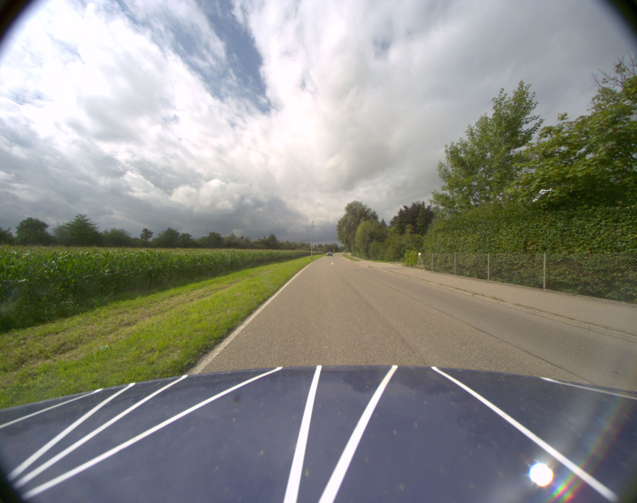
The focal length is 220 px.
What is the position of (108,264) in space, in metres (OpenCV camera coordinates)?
(-8.65, 0.43, 9.15)

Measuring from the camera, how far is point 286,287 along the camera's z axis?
10.6 meters

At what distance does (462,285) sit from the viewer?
9476mm

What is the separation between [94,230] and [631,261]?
11118 centimetres

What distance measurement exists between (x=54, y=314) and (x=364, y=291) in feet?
31.8

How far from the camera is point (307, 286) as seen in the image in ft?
35.9

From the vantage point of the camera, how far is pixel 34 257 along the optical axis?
7.65m

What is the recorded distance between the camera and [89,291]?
8578mm

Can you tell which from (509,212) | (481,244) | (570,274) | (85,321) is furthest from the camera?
(481,244)

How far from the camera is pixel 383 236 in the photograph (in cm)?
5303

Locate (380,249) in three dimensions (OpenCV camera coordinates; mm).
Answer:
(11956, -925, 44211)

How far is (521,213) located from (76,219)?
110 m

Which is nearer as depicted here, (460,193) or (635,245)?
(635,245)

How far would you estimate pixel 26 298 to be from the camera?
6.61 meters

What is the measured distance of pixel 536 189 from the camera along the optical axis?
7183mm

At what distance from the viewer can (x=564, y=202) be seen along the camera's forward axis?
288 inches

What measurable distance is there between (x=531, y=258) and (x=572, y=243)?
3.84 ft

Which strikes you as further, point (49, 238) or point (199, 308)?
point (49, 238)

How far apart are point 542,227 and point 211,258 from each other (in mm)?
18593

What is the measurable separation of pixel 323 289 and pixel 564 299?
7.71m

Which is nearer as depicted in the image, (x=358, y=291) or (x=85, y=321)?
(x=85, y=321)

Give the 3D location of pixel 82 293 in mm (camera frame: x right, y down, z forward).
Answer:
(-9482, 1597, 8946)

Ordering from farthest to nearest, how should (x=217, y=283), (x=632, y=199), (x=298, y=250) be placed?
(x=298, y=250)
(x=217, y=283)
(x=632, y=199)
